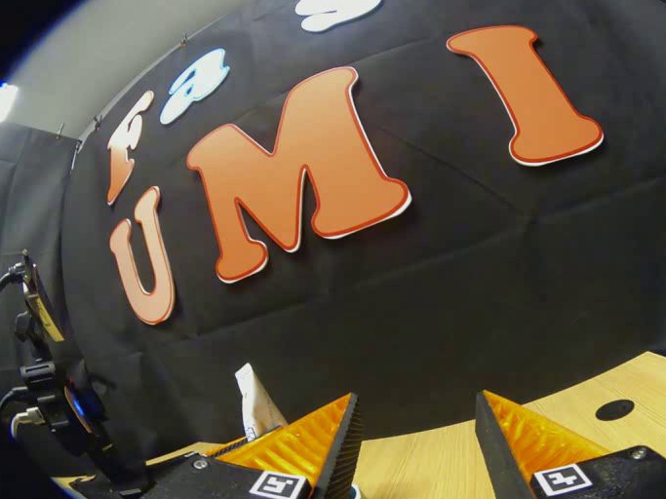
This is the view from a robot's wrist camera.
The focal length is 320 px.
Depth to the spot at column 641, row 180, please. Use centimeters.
27 cm
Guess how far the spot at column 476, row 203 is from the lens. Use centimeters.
38 cm
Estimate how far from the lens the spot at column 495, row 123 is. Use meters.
0.36 m
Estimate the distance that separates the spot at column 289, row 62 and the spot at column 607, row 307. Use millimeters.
715 mm
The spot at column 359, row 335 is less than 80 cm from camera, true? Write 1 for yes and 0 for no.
1
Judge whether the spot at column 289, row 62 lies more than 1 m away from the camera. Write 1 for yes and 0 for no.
0
